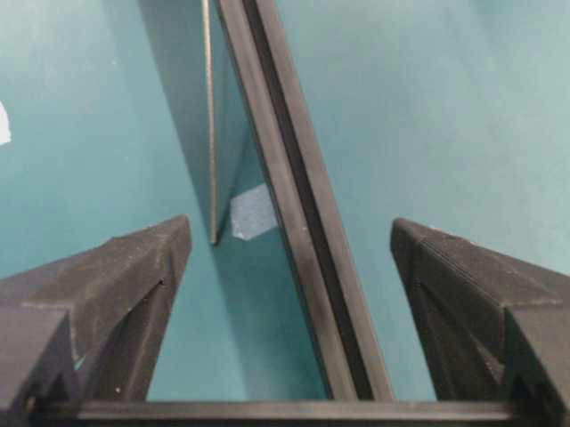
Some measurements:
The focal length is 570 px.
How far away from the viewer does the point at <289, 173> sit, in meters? Seen from the camera, the point at <289, 173> lies at a depth of 0.198 meters.
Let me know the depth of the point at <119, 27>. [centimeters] The point at <119, 27> appears at a camera distance of 23.9 centimeters.
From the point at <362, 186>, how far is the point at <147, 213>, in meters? The real-world distance between the point at <362, 186> and the point at <147, 213> is approximately 0.088 meters.
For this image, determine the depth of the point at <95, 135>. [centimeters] The estimated depth of the point at <95, 135> from the camera is 23.1 centimeters.
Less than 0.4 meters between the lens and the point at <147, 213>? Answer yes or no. yes
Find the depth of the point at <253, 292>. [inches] The point at <253, 292> has a depth from the camera of 8.8 inches.
